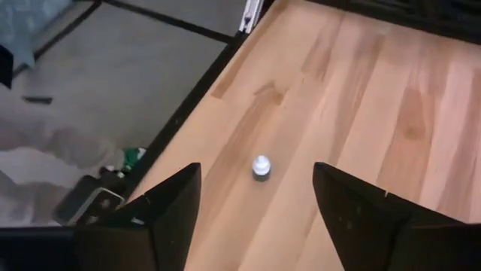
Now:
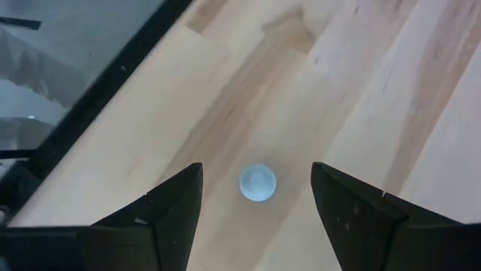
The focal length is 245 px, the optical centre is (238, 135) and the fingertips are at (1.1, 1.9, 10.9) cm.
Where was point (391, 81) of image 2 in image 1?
[324, 114]
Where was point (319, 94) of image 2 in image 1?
[288, 124]
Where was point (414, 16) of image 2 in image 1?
[332, 81]
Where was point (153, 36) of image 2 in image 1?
[193, 103]
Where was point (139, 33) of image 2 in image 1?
[182, 104]
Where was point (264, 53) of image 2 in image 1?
[256, 106]
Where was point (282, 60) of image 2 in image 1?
[267, 109]
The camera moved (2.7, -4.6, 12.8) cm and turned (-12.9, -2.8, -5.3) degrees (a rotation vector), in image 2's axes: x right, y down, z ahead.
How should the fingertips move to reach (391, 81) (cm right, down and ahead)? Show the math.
In image 1: (324, 114)
Lens distortion: small
With the camera's turn undone = (324, 114) rotated by (12.9, 2.8, 5.3) degrees = (346, 65)
Shift in x = 346 - 391 = -45 px
Pixels from centre = 346 - 238 = 108 px
Depth = (focal length · move right - pixels from centre · move ahead) / shift = (245 · 2.7 - 108 · 12.8) / (-45) = (661.5 - 1382.4) / (-45) = -720.9 / (-45) = 16.0 cm
Right of the camera = (x - centre x) · depth / focal length = (391 - 238) · 16.0 / 245 = 10.0 cm
Down from the camera = (y - centre y) · depth / focal length = (81 - 135) · 16.0 / 245 = -3.5 cm
Offset = (right, down, depth) - fingertips = (10.0, -3.5, 16.0) - (1.1, 1.9, 10.9) = (8.9, -5.4, 5.1) cm
Would the fingertips close on that exact spot? no
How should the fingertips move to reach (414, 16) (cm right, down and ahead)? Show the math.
In image 1: (332, 81)
Lens distortion: small
With the camera's turn undone = (332, 81) rotated by (12.9, 2.8, 5.3) degrees = (362, 28)
Shift in x = 362 - 414 = -52 px
Pixels from centre = 362 - 238 = 124 px
Depth = (focal length · move right - pixels from centre · move ahead) / shift = (245 · 2.7 - 124 · 12.8) / (-52) = (661.5 - 1587.2) / (-52) = -925.7 / (-52) = 17.8 cm
Right of the camera ≈ 13.0 cm
Down from the camera ≈ -8.7 cm
Offset = (right, down, depth) - fingertips = (13.0, -8.7, 17.8) - (1.1, 1.9, 10.9) = (11.9, -10.6, 6.9) cm
Would the fingertips close on that exact spot? no
